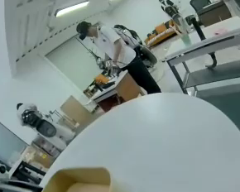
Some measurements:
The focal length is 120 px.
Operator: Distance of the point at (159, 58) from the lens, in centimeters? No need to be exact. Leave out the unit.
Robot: 413
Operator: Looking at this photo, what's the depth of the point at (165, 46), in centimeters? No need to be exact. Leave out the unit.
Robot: 483
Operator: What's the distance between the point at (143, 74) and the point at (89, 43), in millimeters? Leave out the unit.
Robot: 3988
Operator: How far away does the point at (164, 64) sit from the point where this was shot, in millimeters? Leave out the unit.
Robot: 3467
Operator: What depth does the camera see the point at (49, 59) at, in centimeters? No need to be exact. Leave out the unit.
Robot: 389
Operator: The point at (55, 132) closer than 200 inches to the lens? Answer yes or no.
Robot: Yes.
